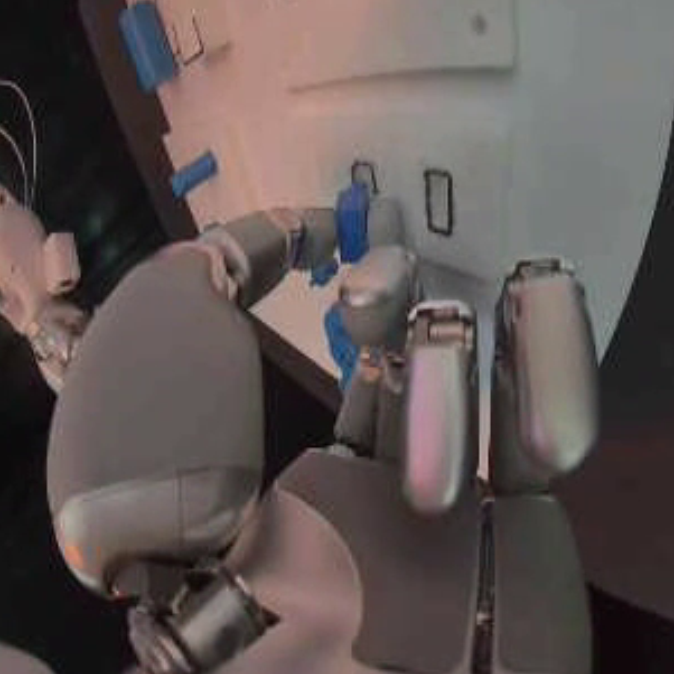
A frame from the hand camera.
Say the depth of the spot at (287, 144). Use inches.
About 6.0 inches from the camera.
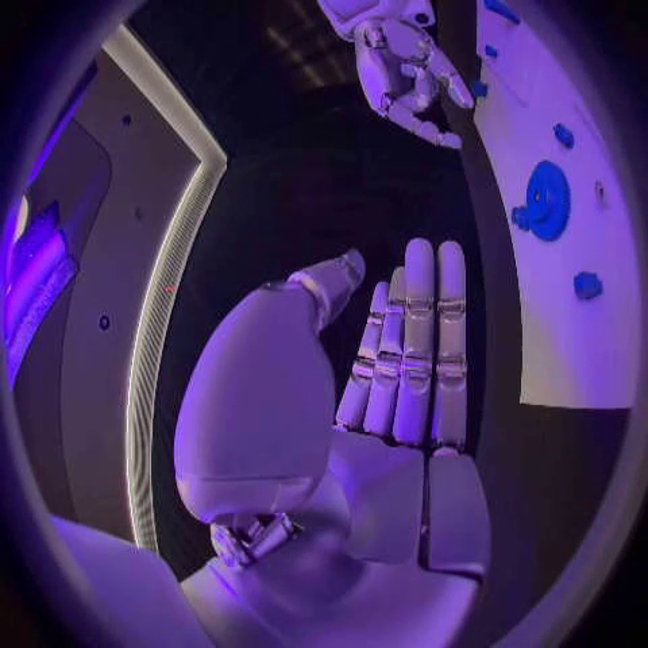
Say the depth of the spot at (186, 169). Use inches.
About 42.9 inches from the camera.
